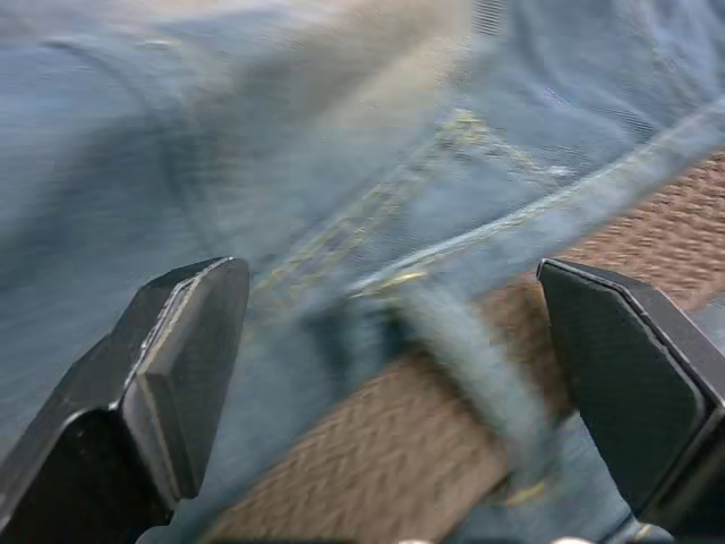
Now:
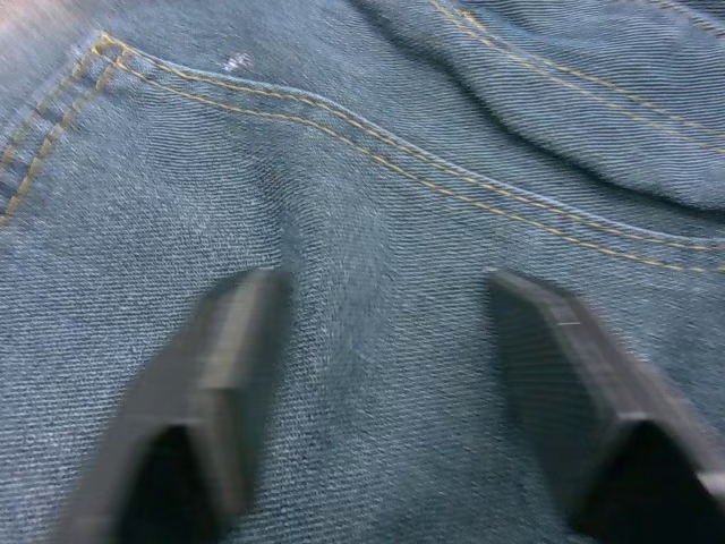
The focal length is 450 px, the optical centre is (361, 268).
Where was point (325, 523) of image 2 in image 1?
out of view
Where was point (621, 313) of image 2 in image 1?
out of view
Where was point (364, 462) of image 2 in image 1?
out of view
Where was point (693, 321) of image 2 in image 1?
out of view
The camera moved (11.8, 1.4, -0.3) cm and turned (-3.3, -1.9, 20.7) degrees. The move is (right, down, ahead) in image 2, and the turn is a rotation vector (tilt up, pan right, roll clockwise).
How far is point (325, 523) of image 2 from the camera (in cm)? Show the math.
In image 1: out of view, so can't triangulate
Depth ~ 7.8 cm
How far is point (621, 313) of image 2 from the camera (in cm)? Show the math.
In image 1: out of view, so can't triangulate
Depth ~ 9.8 cm
